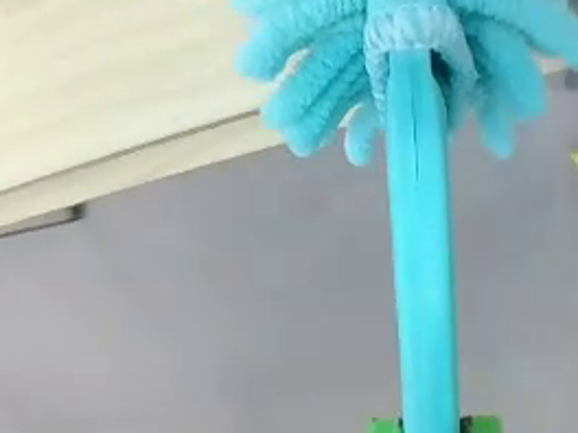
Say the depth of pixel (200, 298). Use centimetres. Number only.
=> 62.6
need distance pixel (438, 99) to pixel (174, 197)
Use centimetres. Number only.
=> 50.6
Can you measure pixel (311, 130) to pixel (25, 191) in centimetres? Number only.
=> 14.9
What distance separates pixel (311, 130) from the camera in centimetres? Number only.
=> 14.7
